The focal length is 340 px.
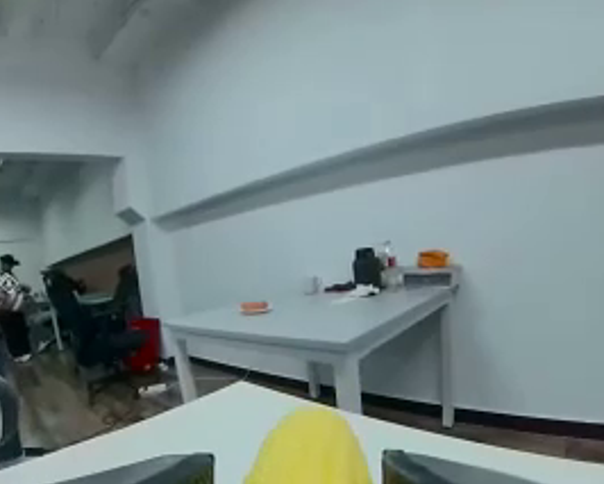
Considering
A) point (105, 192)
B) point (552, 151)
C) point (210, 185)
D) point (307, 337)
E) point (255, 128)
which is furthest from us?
point (105, 192)

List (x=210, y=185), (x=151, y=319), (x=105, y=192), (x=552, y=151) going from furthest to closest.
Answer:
1. (x=105, y=192)
2. (x=151, y=319)
3. (x=210, y=185)
4. (x=552, y=151)

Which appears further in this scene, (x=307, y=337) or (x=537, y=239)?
(x=537, y=239)

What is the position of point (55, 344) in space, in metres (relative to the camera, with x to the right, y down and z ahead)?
(-3.886, 1.524, 4.529)

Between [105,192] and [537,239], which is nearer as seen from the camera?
[537,239]

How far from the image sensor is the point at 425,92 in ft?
4.986

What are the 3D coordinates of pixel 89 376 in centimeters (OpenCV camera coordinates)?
(-215.8, 131.5, 296.1)

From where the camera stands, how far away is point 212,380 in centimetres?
262.6

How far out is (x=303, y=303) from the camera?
5.080 ft

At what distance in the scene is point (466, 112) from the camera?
4.630 feet

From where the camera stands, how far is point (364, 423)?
41.2cm

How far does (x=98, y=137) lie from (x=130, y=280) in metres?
1.611

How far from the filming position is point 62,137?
8.945 ft

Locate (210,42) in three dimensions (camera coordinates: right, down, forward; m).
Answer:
(-0.703, -1.575, 2.485)

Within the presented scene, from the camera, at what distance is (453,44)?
1410 mm

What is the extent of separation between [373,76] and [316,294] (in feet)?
3.821

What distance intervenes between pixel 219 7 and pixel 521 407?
3.261 m

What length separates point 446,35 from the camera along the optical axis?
142.4cm

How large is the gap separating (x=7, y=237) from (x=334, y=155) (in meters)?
5.546

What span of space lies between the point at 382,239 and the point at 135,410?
206.1 centimetres

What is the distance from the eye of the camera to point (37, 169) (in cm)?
482.8

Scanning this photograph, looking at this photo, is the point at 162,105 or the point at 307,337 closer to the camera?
the point at 307,337

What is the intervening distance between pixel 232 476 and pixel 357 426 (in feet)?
0.571
